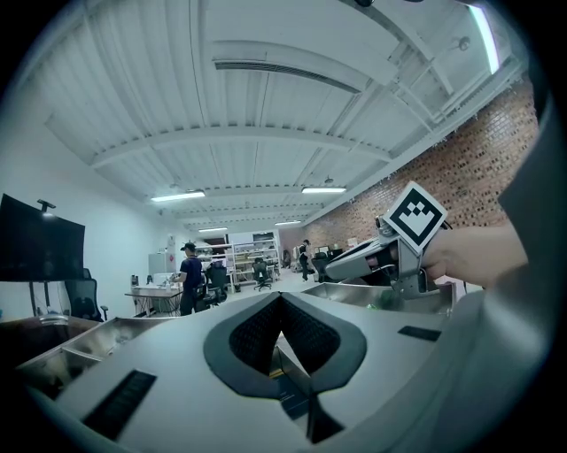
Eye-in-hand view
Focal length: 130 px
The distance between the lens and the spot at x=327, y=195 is 4.0 m.
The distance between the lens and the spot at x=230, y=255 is 4.2 m.
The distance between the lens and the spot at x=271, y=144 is 2.0 m.
